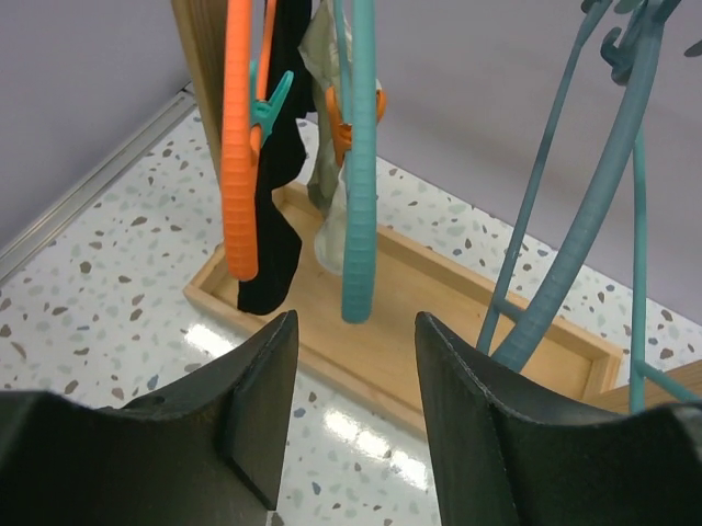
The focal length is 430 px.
The real-world distance between the surface at <102, 208> and the teal clip @ <267, 116> is approximately 55.4 centimetres.
Between the surface at <518, 169> and the surface at <393, 59>, the distance is 24.1 centimetres.
From the camera's viewpoint, the farther of the surface at <393, 59> and the teal clip @ <267, 116> is the surface at <393, 59>.
